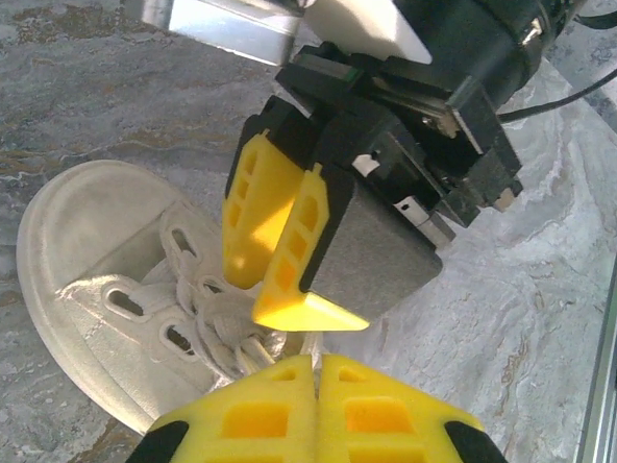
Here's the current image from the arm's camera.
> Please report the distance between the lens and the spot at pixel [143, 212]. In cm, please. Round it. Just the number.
20
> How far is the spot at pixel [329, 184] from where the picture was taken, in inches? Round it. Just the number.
5
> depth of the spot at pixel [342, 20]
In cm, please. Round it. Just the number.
12
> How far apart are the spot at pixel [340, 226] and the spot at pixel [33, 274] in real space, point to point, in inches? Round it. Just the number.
6
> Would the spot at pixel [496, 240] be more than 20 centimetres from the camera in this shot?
yes
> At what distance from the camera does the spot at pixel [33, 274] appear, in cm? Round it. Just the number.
18
